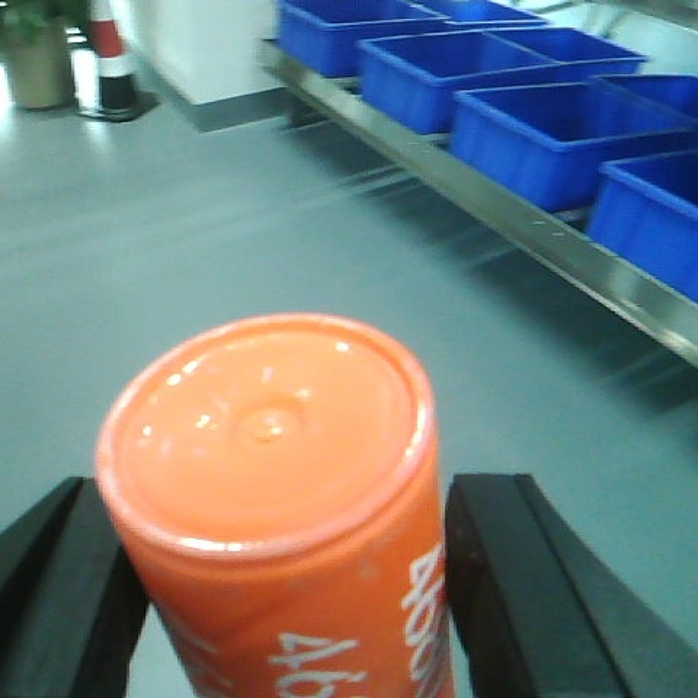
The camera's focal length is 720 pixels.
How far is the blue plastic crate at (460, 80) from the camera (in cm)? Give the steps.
Real span ≈ 49.1 cm
Opposite edges: (363, 90), (551, 72)
Span in pixels = √((551 − 363)² + (90 − 72)²) = 189 px
Depth = focal length × real span / span in pixels = 720 × 49.1 / 189 = 187.0 cm
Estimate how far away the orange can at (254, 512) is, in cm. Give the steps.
Real span ≈ 4.6 cm
Opposite edges: (114, 522), (438, 501)
Span in pixels = √((438 − 114)² + (522 − 501)²) = 325 px
Depth = focal length × real span / span in pixels = 720 × 4.6 / 325 = 10.2 cm
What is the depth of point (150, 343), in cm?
174.1
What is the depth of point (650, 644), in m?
0.080
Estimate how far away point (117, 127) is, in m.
2.585
